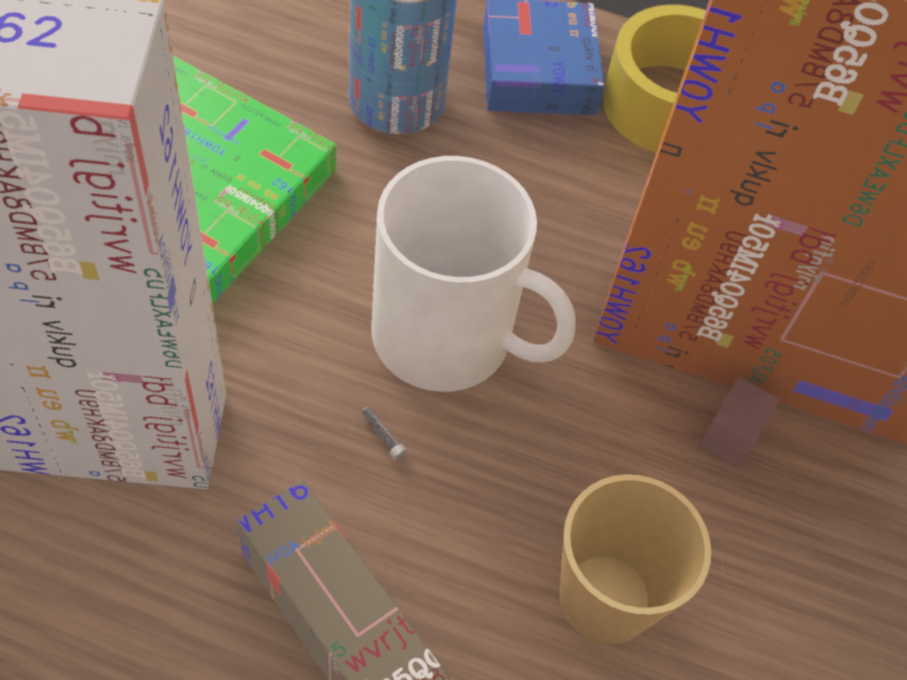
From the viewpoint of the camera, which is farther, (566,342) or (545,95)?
(545,95)

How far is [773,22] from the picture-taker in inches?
18.98

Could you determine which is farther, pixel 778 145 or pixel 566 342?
pixel 566 342

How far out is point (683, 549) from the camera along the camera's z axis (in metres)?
0.580

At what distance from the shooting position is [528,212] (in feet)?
2.026

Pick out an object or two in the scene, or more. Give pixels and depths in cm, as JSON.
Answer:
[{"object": "cup", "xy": [629, 557], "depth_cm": 62.3}, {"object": "bolt", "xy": [385, 435], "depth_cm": 65.4}]

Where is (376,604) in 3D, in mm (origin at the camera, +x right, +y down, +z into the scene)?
(-37, 127, 561)

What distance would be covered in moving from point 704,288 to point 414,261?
17.4cm

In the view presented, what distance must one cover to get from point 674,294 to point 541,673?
0.216 metres

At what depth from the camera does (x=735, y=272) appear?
0.614 meters

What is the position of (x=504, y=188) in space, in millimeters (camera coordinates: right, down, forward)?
(28, -82, 633)

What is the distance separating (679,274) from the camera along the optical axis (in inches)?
24.80

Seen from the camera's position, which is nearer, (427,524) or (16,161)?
(16,161)

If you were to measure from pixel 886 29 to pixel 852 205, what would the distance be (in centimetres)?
10.3

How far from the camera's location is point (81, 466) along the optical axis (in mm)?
619

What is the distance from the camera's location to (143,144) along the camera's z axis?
0.413 m

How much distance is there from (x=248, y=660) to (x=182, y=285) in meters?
0.201

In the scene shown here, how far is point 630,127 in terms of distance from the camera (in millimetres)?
790
